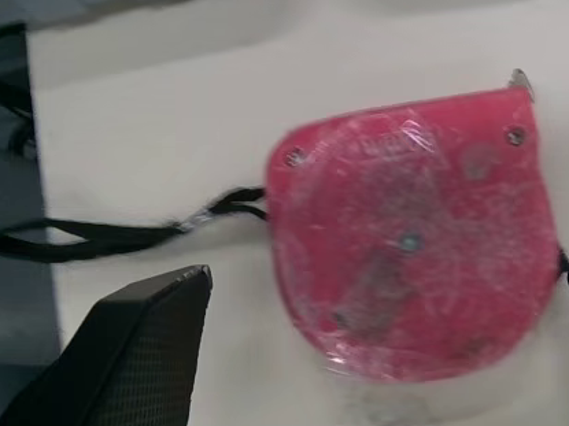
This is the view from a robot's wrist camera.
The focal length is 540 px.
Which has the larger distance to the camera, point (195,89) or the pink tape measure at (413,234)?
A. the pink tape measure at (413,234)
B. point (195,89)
B
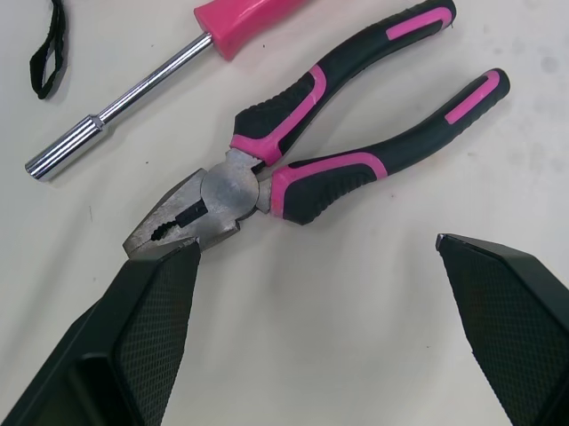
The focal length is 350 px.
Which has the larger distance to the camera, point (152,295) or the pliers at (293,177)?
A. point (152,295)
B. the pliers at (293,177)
B
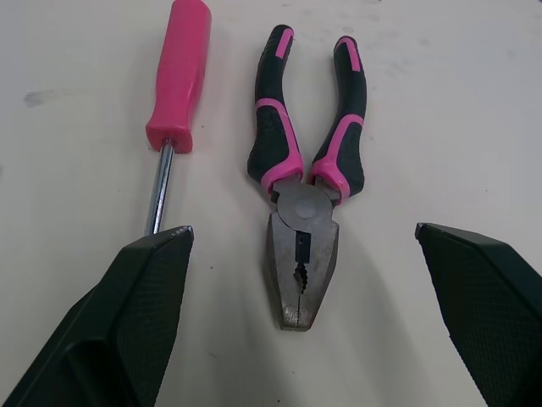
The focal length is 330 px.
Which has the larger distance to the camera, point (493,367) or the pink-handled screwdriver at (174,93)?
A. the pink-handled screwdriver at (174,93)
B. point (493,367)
A
